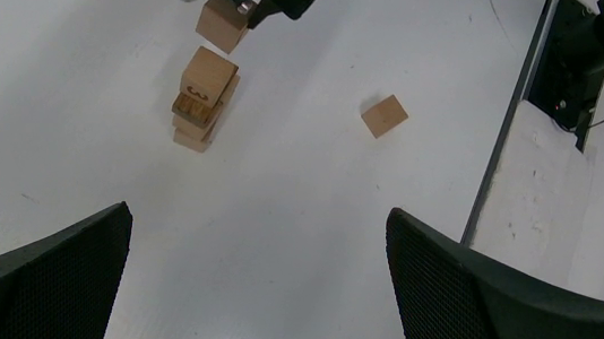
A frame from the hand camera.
Input: If I tell someone to run a cable straight from the camera to one object, which needs more cable, the plain wooden cube located at x=223, y=26 or the block located at x=386, y=114?
Output: the block
Input: Scanning the photo bottom row first and moving up, which gets encountered later, the plain wooden cube located at x=223, y=26 or the block located at x=386, y=114?
Output: the plain wooden cube
